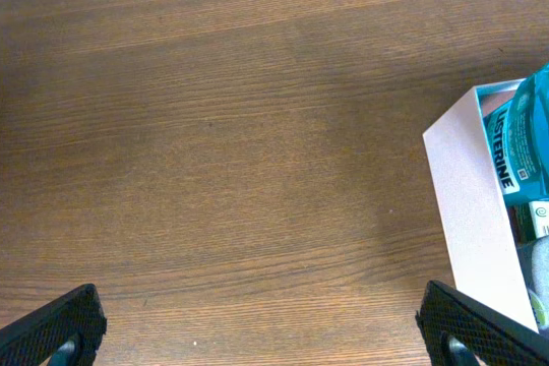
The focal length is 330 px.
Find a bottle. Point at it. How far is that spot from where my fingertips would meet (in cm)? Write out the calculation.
Where the fingertips would meet: pixel (260, 300), depth ≈ 9.5 cm
Bottle: pixel (538, 126), depth ≈ 18.0 cm
Ahead = object depth - fingertip depth = 18.0 - 9.5 = 8.5 cm
Right of the fingertips ≈ 15.2 cm
Down from the fingertips ≈ -6.5 cm
Straight-line distance = √(ahead² + right² + down²) = √(8.5² + 15.2² + (-6.5)²) = 18.6 cm
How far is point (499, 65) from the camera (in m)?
0.317
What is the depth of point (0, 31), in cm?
39.4
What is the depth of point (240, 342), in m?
0.292
